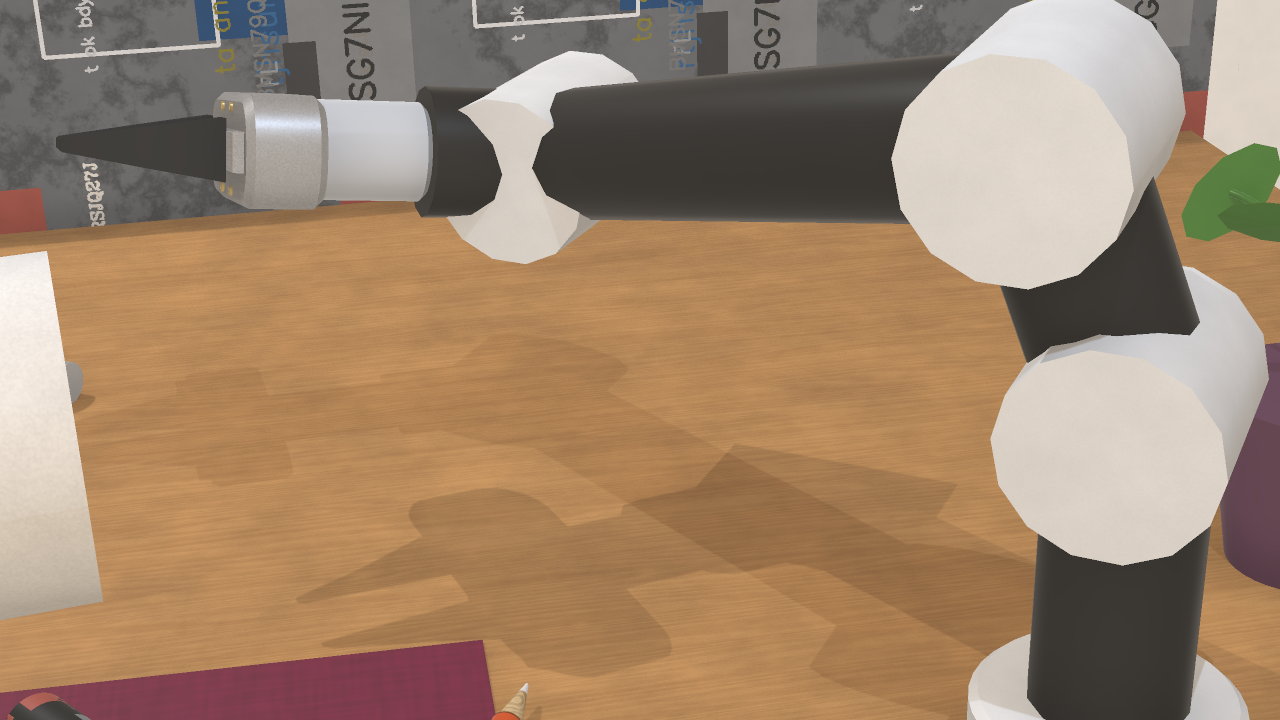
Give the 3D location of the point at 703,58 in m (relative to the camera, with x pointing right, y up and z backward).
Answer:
(0.051, 0.241, -1.558)

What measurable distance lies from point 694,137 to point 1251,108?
2853 millimetres

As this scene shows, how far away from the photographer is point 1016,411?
0.759m

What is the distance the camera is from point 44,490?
1.222 feet

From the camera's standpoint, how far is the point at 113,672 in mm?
946

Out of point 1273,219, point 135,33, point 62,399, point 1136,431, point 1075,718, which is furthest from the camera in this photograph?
point 135,33

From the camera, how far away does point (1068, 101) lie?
70.2 centimetres

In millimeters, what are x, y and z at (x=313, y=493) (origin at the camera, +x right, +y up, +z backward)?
(-186, -76, -1108)

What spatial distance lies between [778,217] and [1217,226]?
0.852ft

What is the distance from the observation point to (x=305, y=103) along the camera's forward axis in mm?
959

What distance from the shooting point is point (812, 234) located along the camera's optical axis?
57.66 inches

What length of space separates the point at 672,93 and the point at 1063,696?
13.10 inches

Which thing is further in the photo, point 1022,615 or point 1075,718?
point 1022,615

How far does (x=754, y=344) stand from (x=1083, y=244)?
57.1 cm

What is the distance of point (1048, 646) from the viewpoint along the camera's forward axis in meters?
0.819

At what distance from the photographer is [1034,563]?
1.019 m

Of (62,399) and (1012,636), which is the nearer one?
(62,399)

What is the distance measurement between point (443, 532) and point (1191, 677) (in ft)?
1.373

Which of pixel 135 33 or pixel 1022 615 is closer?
pixel 1022 615

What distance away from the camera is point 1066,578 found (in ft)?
2.623

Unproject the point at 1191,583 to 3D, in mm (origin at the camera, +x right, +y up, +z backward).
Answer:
(225, -91, -794)

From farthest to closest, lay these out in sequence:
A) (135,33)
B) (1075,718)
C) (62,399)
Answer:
(135,33) → (1075,718) → (62,399)

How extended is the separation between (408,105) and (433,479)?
0.731 ft
